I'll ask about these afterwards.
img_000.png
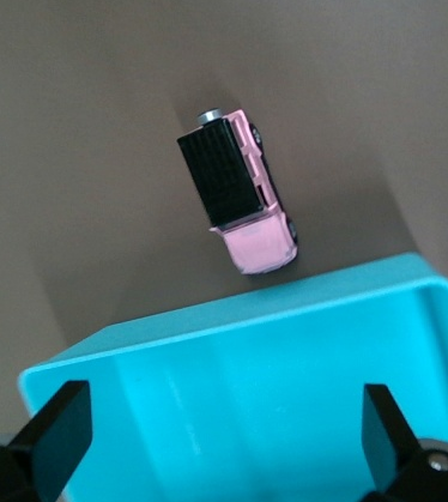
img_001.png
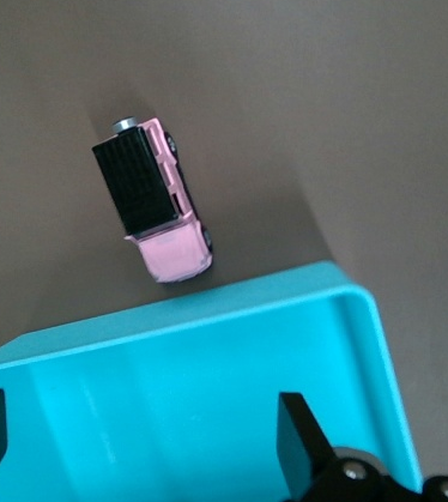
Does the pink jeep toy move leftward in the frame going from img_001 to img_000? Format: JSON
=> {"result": "no"}
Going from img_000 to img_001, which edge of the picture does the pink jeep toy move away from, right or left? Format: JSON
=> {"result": "right"}
